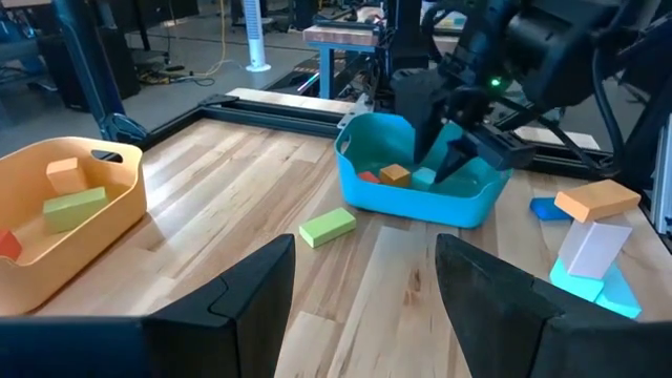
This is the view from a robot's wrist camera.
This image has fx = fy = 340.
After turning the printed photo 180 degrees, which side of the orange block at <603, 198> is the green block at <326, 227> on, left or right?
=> right
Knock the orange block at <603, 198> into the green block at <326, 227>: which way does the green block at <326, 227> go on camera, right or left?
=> left
